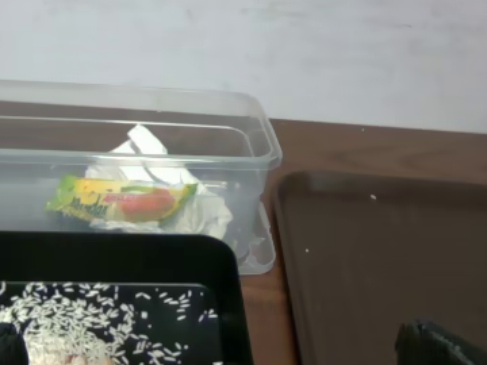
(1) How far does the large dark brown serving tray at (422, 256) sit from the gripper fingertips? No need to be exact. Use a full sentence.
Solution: The large dark brown serving tray at (422, 256) is located 350 mm from the end effector's fingertips.
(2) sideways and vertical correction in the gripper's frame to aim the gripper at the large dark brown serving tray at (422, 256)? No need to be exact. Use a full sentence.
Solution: To line the gripper up with the large dark brown serving tray at (422, 256) in its own frame, it should move 189 mm right and 152 mm down.
